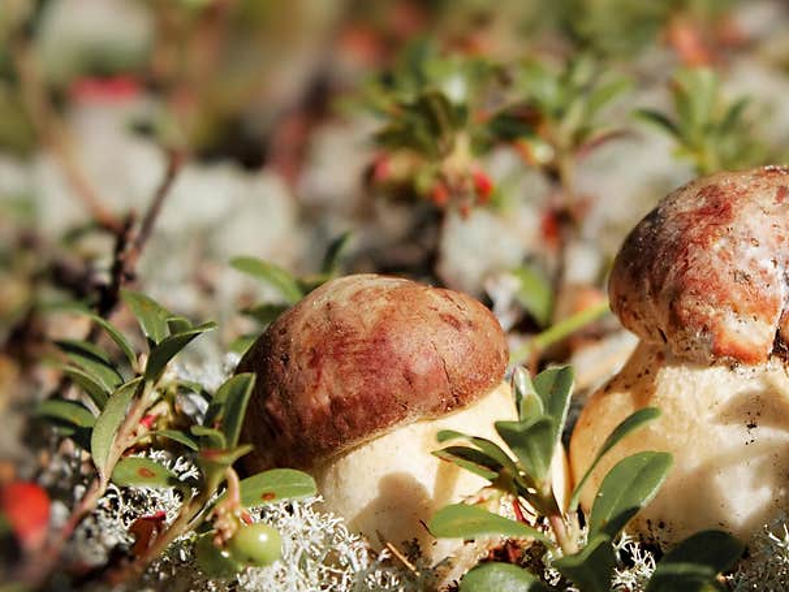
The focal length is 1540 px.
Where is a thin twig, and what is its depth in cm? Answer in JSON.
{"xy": [136, 238], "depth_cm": 31.0}
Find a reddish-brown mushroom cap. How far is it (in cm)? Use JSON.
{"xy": [781, 275], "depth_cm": 23.2}
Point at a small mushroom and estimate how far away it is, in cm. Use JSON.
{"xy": [766, 344], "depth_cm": 23.4}
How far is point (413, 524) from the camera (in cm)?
24.0
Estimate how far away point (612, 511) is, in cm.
21.9
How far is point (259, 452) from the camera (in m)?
0.238
